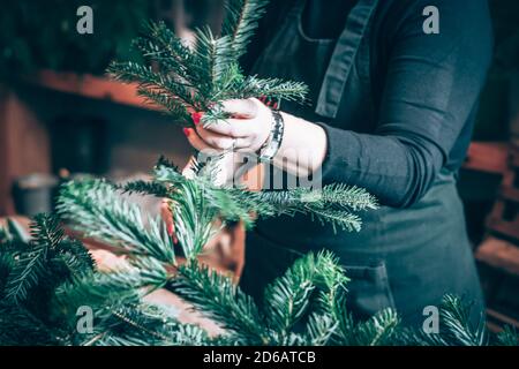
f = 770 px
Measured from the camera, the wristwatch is 981 millimetres away.
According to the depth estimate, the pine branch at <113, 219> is 731 millimetres from the camera.
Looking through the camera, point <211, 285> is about 778 millimetres away.
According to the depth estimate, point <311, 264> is 844 millimetres from the camera.
